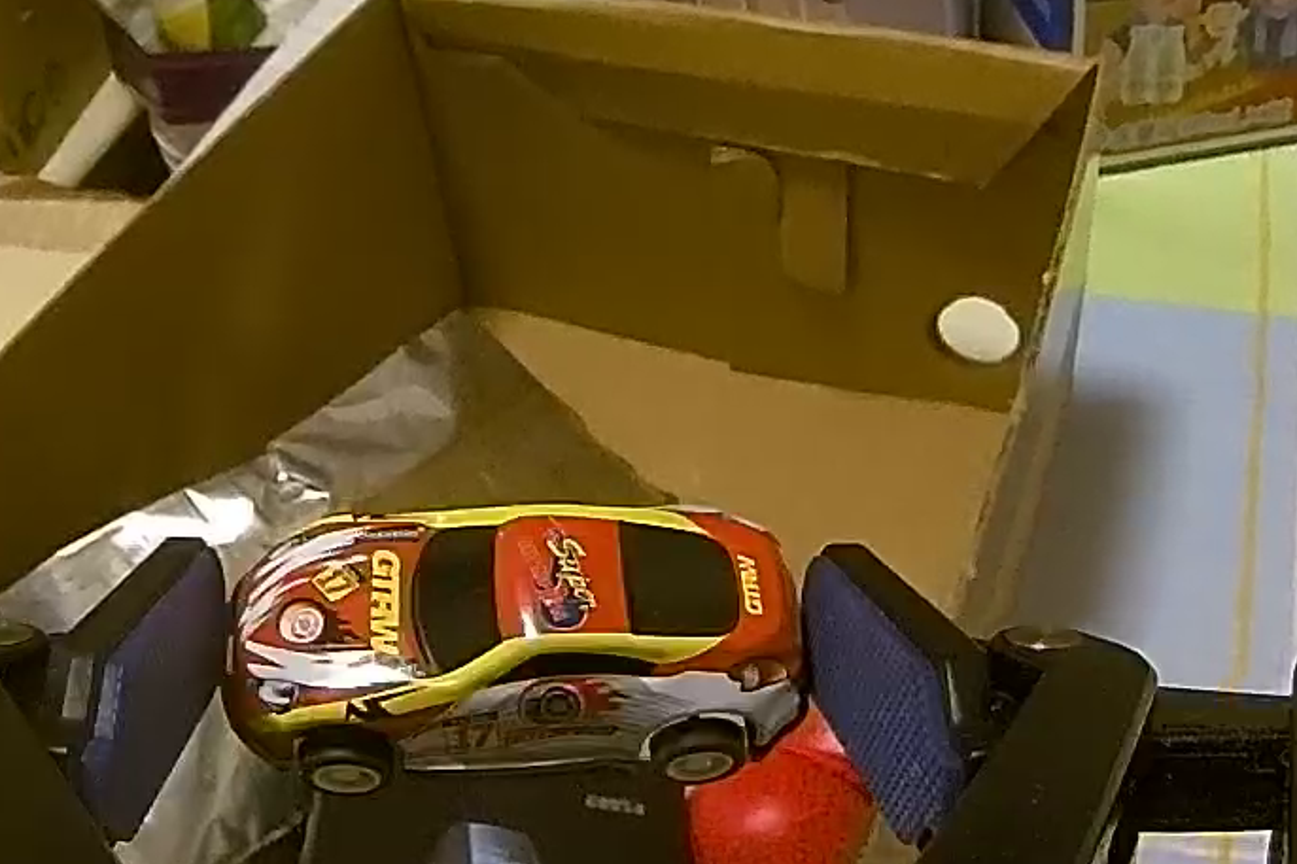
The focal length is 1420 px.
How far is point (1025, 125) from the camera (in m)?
0.34
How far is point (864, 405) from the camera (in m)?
0.42
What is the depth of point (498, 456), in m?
0.36
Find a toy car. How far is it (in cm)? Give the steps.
Position in the image: (428, 636)
Endpoints: (234, 656), (799, 640)
Apparent span = √((799 − 234)² + (656 − 640)²) = 565 px
Physical span ≈ 5.4 cm
Depth = focal length × physical span ÷ apparent span = 1420 × 5.4 ÷ 565 = 13.6 cm
